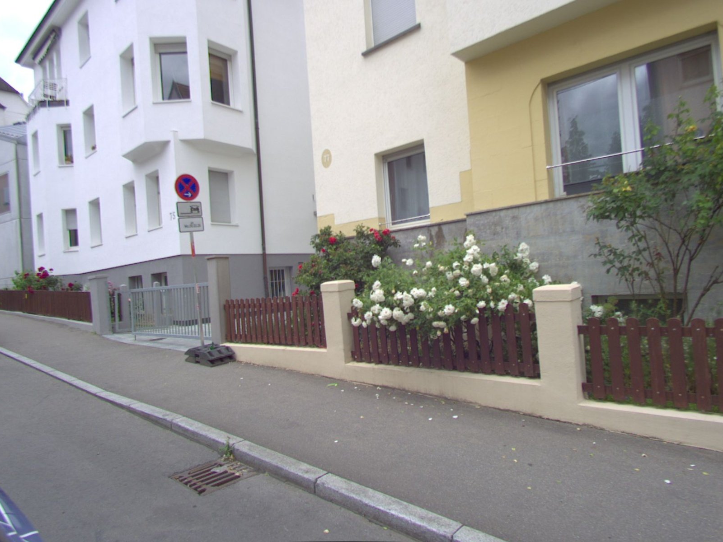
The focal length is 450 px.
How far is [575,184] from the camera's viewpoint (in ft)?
18.6

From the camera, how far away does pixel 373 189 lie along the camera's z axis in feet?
27.3

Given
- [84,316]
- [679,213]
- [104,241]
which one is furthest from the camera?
[104,241]

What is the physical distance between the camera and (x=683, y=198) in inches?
182

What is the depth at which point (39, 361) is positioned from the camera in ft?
25.1

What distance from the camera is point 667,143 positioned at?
17.8 feet

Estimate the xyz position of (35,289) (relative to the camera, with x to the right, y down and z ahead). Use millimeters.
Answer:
(-11109, 622, 15071)

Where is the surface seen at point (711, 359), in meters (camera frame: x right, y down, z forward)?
(3.03, 0.75, 3.98)

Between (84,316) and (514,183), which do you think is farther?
(84,316)

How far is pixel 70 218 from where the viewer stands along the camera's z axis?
17106mm

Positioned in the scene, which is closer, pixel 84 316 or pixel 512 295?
pixel 512 295

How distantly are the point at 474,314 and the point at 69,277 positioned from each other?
17.3 m

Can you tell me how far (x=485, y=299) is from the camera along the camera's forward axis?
4284 mm

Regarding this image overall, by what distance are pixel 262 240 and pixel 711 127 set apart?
443 inches

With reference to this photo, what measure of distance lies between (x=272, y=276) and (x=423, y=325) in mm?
10326

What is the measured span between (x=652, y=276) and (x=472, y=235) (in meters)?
2.26

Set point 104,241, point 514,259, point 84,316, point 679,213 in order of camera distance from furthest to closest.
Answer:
point 104,241, point 84,316, point 514,259, point 679,213

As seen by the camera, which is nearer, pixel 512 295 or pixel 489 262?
pixel 512 295

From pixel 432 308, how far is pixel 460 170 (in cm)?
353

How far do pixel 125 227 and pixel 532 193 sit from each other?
1258cm

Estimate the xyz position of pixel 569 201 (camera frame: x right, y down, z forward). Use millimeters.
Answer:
(2560, -829, 5616)

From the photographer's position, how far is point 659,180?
401 cm

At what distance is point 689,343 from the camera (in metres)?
4.05
